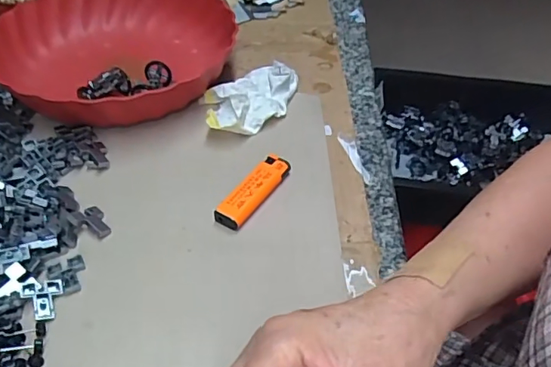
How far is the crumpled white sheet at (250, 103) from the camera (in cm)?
49.1
